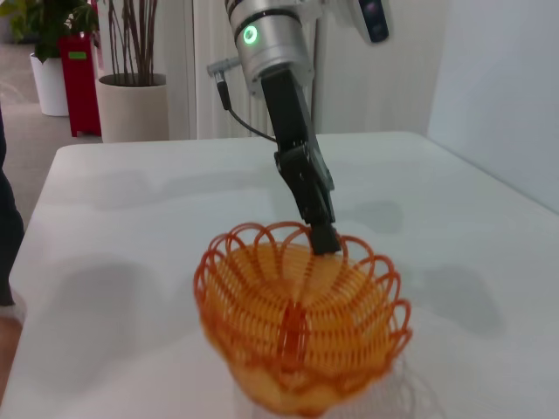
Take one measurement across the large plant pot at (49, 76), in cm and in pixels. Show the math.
Physical span ~ 35.1 cm
Edges: (46, 60), (54, 115)
Span in pixels = sqrt((54 - 46)**2 + (115 - 60)**2) = 56 px
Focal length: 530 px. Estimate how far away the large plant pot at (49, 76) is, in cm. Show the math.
Distance = focal length * physical span / span in pixels = 530 * 35.1 / 56 = 332.2 cm
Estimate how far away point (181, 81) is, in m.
1.76
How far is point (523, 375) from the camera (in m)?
0.37
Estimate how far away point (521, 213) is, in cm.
63.2
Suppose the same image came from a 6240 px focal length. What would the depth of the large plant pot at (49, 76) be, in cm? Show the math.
Distance = focal length * physical span / span in pixels = 6240 * 35.1 / 56 = 3911.1 cm
